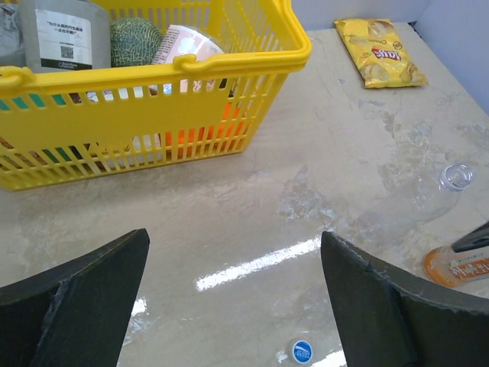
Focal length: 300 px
In this photo, which edge of the blue cap at (301, 348) faces toward the bottle at (429, 196): left or right? Format: JSON
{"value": "right"}
Claim one: the blue cap at (301, 348) sits left of the bottle at (429, 196). Claim two: the blue cap at (301, 348) sits right of the bottle at (429, 196). Which claim is false, the second claim or the first claim? Format: JSON
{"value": "the second claim"}
If this photo were printed and then turned round through a half circle, which side would the yellow basket at (56, 141) be on, left or right? Format: JSON
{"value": "right"}
Once the photo is flipped top to bottom, which side of the frame holds the yellow basket at (56, 141), right or left? Format: JSON
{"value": "left"}
Sorting by position in the frame with the lowest in the image listed first, which of the blue cap at (301, 348) or the bottle at (429, 196) comes first? Format: JSON
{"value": "the blue cap"}
